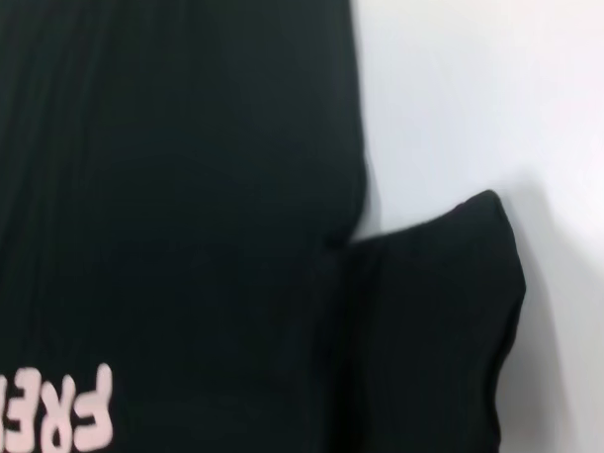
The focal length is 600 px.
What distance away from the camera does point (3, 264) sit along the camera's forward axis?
1.546ft

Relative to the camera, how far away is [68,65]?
488 mm

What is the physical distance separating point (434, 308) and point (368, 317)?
0.104 ft

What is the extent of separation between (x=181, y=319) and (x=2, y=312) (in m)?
0.194

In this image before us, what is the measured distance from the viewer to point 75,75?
478 mm

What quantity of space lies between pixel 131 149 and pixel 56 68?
0.483 ft

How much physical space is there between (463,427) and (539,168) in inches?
4.21

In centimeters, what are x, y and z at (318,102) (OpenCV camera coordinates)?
(0.9, -6.6, 31.9)

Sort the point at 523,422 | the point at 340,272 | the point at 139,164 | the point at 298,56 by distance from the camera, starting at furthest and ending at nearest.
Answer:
the point at 139,164 > the point at 298,56 > the point at 340,272 > the point at 523,422

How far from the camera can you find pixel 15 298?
0.448 m

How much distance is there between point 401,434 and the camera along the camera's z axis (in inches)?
9.64

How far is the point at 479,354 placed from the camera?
0.762 feet

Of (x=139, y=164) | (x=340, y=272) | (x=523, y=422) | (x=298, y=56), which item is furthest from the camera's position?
(x=139, y=164)

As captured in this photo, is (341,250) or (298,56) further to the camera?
(298,56)

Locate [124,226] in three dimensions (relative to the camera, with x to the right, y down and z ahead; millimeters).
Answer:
(-116, 0, 393)

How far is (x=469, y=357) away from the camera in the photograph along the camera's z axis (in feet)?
0.772

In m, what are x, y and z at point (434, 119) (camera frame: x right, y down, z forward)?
(0.061, -0.050, 0.277)

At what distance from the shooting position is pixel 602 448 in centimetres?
20.7

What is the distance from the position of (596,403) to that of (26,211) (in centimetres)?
41.6

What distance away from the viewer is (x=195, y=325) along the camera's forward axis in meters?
0.332

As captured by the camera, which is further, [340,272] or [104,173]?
[104,173]

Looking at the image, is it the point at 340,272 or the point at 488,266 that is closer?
the point at 488,266

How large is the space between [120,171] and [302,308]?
0.190m
